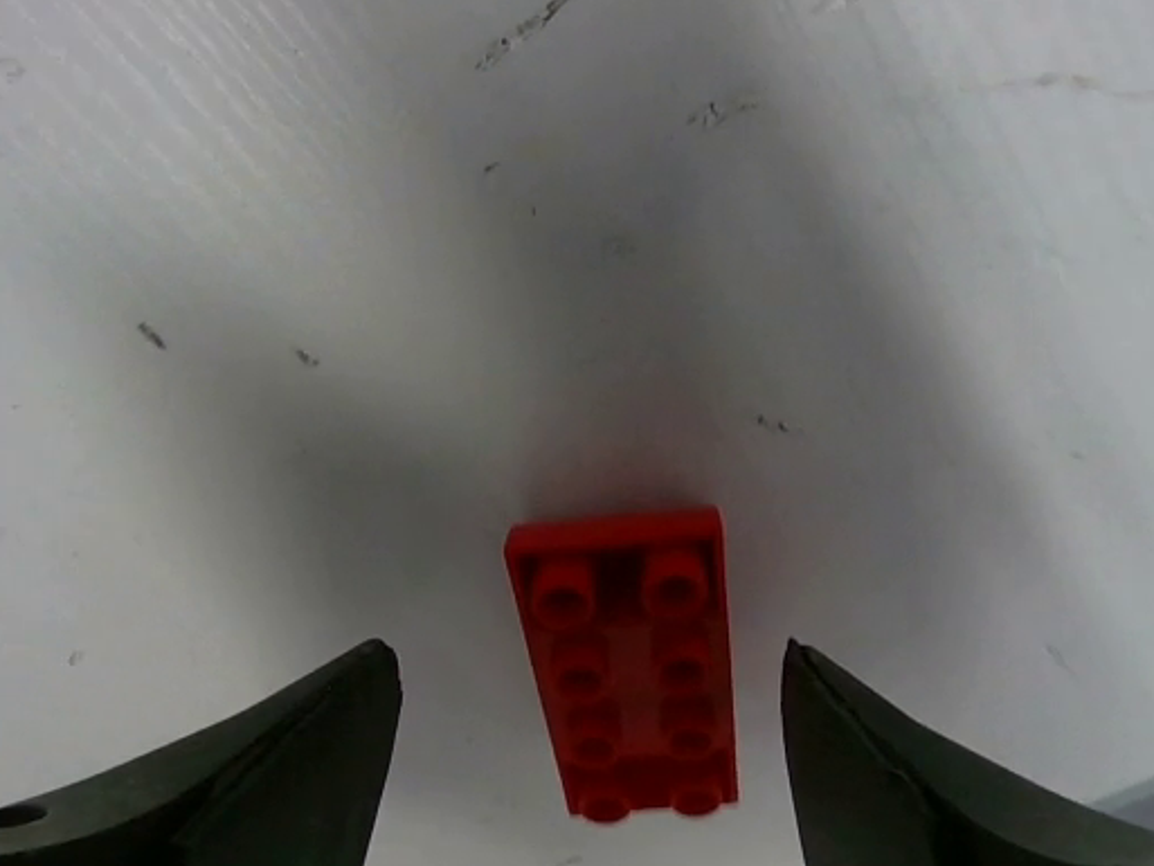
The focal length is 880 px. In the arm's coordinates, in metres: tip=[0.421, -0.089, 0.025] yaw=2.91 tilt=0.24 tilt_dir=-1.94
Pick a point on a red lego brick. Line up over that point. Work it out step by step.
Red lego brick: pixel (621, 599)
Going straight down, the gripper lands at: (582, 633)
Error right in the image ~ 0.007 m
Error up in the image ~ 0.015 m
Image right, in the arm's axes = (cos(yaw), sin(yaw)) = (cos(2.91), sin(2.91)) = (-0.973, 0.230)
Image up, in the arm's axes = (-sin(yaw), cos(yaw)) = (-0.230, -0.973)
Move = error right * image right + error up * image up = 0.007 * (-0.973, 0.230) + 0.015 * (-0.230, -0.973) = (-0.010, -0.013) m
Target = tip + move = (0.421, -0.089) + (-0.010, -0.013) = (0.411, -0.102) m
Distance to move = sqrt((-0.010)**2 + (-0.013)**2) = 0.016 m
Lined up already (within 0.02 m)? 0.016 < 0.02, so yes
